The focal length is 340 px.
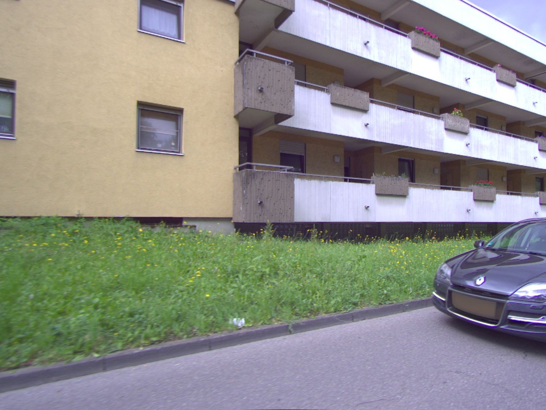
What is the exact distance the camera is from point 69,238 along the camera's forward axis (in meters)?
6.44

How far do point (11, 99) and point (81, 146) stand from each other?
1.42m

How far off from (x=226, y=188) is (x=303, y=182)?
2.47m

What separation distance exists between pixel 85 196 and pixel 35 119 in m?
1.73

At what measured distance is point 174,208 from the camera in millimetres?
8353

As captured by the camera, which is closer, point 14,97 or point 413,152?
point 14,97

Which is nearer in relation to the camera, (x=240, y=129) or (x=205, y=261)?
(x=205, y=261)

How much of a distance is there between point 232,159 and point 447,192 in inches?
370

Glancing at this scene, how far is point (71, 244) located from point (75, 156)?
2.33m

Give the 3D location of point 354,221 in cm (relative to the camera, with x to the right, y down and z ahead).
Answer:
(327, 65, 1333)

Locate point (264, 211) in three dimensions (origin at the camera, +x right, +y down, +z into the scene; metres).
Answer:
(-0.19, 0.15, 8.49)

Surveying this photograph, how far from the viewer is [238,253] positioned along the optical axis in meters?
6.50

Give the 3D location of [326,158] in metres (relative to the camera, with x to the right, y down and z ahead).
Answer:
(2.00, -1.69, 12.45)

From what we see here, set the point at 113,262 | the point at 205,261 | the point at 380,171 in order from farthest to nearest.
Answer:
the point at 380,171 → the point at 205,261 → the point at 113,262

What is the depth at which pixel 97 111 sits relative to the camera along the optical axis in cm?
763

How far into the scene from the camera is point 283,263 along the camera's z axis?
6.04 m

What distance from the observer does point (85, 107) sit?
24.7 feet

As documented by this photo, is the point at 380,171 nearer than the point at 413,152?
Yes

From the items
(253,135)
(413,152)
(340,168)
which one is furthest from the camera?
(413,152)

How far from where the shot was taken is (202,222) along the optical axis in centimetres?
878

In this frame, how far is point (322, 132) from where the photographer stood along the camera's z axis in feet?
39.1

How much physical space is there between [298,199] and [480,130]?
10.2 meters

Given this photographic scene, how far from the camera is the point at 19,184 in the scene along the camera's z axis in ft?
22.9
